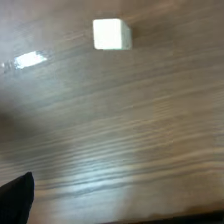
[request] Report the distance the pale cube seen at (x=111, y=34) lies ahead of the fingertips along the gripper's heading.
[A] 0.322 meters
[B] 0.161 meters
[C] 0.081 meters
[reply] B
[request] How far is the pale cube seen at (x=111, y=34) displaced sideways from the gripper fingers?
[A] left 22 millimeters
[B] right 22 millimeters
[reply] A
